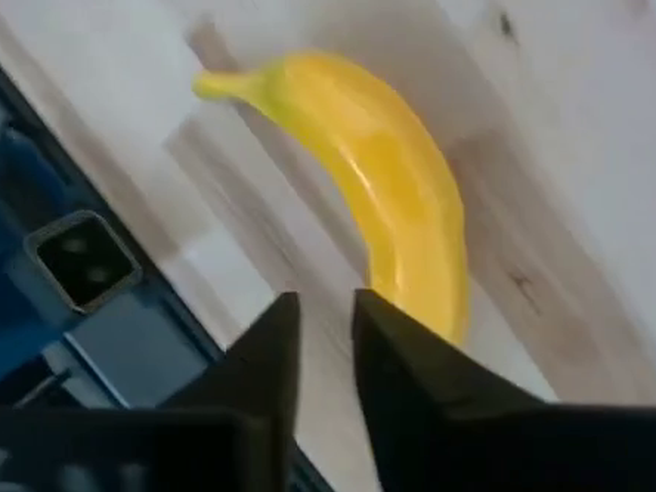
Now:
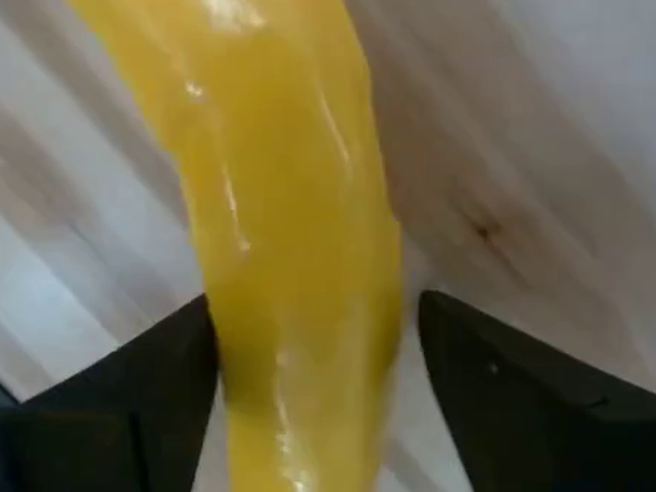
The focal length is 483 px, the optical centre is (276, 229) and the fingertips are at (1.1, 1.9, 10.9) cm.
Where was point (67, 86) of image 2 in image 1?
[295, 184]
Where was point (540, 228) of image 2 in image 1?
[550, 286]
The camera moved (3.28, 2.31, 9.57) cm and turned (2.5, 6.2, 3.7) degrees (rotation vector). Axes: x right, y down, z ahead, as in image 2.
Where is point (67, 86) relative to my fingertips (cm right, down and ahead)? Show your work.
Same point in image 1: (295, 184)
Lens distortion: small
With the camera's turn undone = (295, 184) rotated by (-2.5, -6.2, -3.7) degrees = (240, 206)
Parallax in x = 240 − 67 = 173 px
Pixels from centre = 240 − 276 = -36 px
Depth = (focal length × move right − pixels from centre × move ahead) ÷ parallax = (483 × 3.28 − (-36) × 9.57) ÷ 173 = (1584.24 − (-344.52)) ÷ 173 = 1928.76 ÷ 173 = 11.1 cm
Right of the camera = (x − centre x) × depth ÷ focal length = (67 − 276) × 11.1 ÷ 483 = -4.8 cm
Down from the camera = (y − centre y) × depth ÷ focal length = (86 − 229) × 11.1 ÷ 483 = -3.3 cm
From the fingertips = (right, down, depth) − fingertips = (-4.8, -3.3, 11.1) − (1.1, 1.9, 10.9) = (-5.9, -5.2, 0.2) cm
If I closed now, would that point be between the fingertips? no
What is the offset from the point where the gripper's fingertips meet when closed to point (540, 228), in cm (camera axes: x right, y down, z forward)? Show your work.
Same point in image 1: (550, 286)
Lens distortion: small
With the camera's turn undone = (550, 286) rotated by (-2.5, -6.2, -3.7) degrees = (489, 289)
Parallax in y = 289 − 228 = 61 px
Pixels from centre = 289 − 229 = 60 px
Depth = (focal length × move down − pixels from centre × move ahead) ÷ parallax = (483 × 2.31 − 60 × 9.57) ÷ 61 = (1115.73 − 574.2) ÷ 61 = 541.53 ÷ 61 = 8.9 cm
Right of the camera = (x − centre x) × depth ÷ focal length = (540 − 276) × 8.9 ÷ 483 = 4.9 cm
Down from the camera = (y − centre y) × depth ÷ focal length = (228 − 229) × 8.9 ÷ 483 = 0.0 cm
From the fingertips = (right, down, depth) − fingertips = (4.9, 0.0, 8.9) − (1.1, 1.9, 10.9) = (3.8, -1.9, -2.0) cm
If I closed now, would that point be between the fingertips? no
